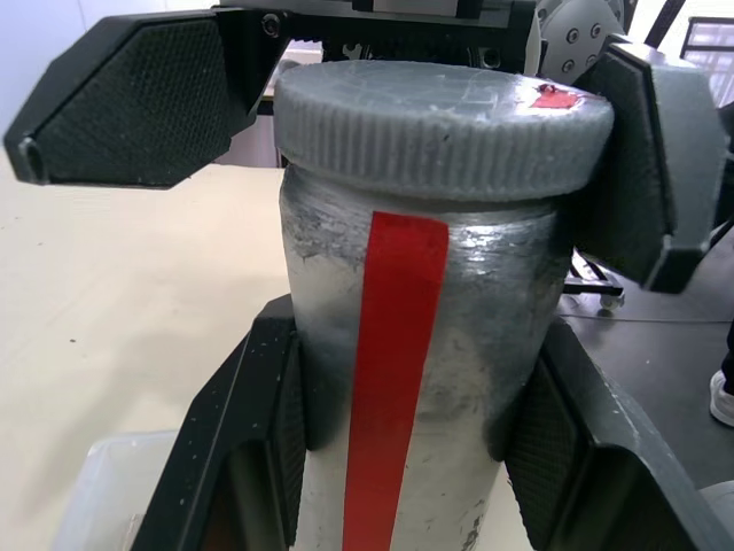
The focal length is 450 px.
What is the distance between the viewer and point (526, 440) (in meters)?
0.073

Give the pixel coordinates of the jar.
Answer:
[401,380]

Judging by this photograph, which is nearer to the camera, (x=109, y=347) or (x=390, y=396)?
(x=390, y=396)

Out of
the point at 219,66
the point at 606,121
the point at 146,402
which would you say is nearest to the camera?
the point at 606,121

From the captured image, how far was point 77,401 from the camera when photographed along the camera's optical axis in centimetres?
27.2

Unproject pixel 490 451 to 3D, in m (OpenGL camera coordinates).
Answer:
(0.021, -0.030, -0.076)

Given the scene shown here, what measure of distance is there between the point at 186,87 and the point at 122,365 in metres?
0.280

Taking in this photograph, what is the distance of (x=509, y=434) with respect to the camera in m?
0.077

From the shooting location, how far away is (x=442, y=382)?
2.50 inches

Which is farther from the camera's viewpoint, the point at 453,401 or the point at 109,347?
the point at 109,347

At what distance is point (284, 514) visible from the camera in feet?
0.217

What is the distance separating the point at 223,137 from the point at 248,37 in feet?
0.069

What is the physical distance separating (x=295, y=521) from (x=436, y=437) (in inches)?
1.06

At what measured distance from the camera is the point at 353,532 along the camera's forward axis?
0.270 ft

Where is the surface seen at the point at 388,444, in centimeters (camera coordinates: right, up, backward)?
(0.3, -2.6, -7.0)

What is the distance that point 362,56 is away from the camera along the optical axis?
10.1 cm

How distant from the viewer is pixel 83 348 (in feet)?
1.030
